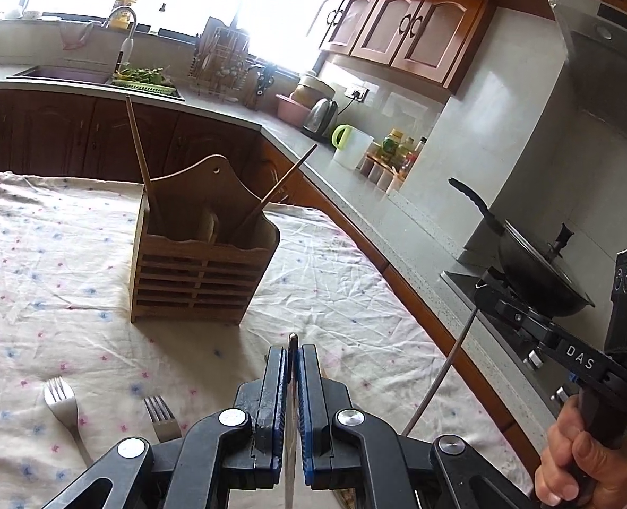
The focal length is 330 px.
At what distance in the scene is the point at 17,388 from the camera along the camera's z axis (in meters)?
0.186

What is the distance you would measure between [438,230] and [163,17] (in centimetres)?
176.2

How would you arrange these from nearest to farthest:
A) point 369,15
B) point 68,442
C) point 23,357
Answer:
point 68,442 < point 23,357 < point 369,15

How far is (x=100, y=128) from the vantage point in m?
1.035

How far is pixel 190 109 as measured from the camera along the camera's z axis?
1.174 m

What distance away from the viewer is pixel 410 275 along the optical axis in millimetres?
697

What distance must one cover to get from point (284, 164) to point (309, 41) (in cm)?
104.3

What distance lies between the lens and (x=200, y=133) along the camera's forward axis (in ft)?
4.147

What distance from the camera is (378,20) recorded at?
3.983ft

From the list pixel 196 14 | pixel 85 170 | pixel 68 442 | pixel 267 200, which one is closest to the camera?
pixel 68 442

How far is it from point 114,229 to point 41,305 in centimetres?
19.7

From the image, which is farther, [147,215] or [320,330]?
[320,330]

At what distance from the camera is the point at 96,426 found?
211mm

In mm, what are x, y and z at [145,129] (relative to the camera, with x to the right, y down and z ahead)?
(-670, -520, 1135)

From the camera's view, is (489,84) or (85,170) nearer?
(489,84)

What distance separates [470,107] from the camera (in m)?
0.928

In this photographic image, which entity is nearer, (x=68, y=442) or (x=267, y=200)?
(x=68, y=442)

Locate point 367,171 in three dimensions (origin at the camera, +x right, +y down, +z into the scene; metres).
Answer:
(0.226, -0.348, 1.330)

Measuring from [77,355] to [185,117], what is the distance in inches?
46.57

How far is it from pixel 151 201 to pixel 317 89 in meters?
1.598

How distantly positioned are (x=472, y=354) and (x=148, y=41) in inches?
74.76

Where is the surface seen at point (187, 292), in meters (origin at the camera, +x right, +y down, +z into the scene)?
(-0.139, 0.041, 0.341)

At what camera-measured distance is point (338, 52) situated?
141.2 centimetres
